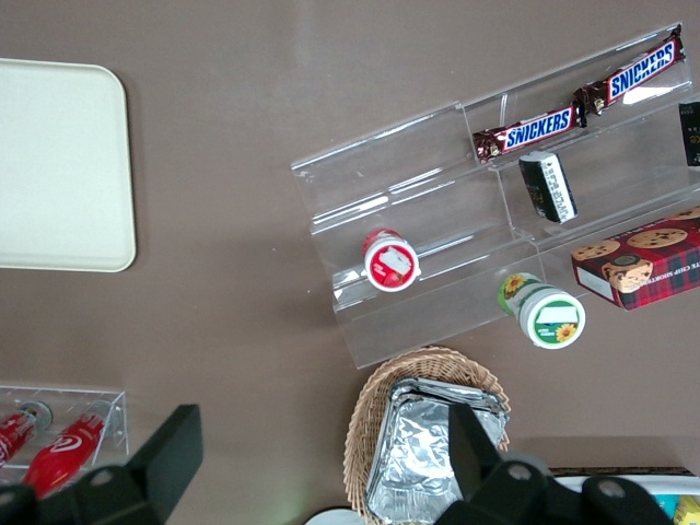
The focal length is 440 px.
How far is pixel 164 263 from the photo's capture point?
1.935 feet

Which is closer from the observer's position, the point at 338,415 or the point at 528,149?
the point at 528,149

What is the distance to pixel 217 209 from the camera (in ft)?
1.89

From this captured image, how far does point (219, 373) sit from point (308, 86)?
41.7 cm

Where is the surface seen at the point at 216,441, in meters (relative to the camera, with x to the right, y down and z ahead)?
(-0.212, 0.275, 0.658)

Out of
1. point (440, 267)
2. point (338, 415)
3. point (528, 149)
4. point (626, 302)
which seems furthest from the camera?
point (338, 415)

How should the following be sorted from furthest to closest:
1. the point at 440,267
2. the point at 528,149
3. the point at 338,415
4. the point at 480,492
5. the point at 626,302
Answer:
the point at 338,415 > the point at 440,267 > the point at 528,149 > the point at 626,302 > the point at 480,492

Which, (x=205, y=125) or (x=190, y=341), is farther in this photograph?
(x=190, y=341)

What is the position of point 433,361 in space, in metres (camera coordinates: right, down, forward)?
(0.110, 0.146, 0.620)

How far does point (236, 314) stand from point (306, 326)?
0.10 meters

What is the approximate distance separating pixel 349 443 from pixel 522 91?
52.1 cm

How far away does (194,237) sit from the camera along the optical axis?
583mm

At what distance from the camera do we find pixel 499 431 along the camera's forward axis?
0.57 metres

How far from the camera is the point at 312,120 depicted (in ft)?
1.80

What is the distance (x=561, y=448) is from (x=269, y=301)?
0.50 m

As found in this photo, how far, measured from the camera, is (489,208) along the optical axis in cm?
58.3

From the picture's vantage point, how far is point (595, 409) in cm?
66.3

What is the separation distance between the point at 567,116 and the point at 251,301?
0.46m

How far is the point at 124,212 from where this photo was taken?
0.57m

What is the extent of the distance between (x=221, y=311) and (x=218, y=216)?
0.14m

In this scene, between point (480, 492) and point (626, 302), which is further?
point (626, 302)

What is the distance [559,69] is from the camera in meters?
0.54

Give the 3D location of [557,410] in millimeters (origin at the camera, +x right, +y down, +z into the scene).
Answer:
(304, 230, 662)
